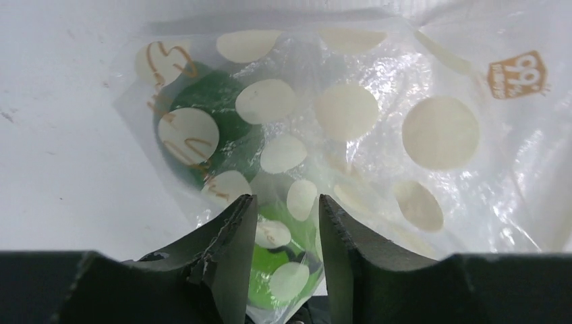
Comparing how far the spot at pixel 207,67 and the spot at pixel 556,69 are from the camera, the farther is the spot at pixel 556,69.
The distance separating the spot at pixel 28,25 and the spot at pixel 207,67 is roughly 14.9cm.
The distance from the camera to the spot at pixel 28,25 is 19.0cm.
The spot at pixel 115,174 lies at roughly 25.7cm from the camera.
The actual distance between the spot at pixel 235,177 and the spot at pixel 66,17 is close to 15.2cm.
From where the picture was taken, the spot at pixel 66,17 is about 18.5cm away.
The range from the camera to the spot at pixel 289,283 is 20.2cm.
